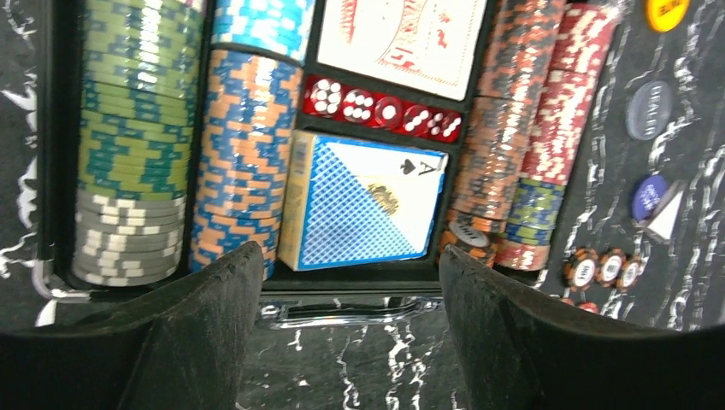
Does the point at x=434, y=16 appear deeper in the image than the silver handle at x=344, y=313? no
Order the red card deck at x=402, y=38 and the point at x=468, y=385 by distance to the camera: which is closest? the point at x=468, y=385
depth of the blue card deck at x=363, y=205
I need it in cm. 19.5 cm
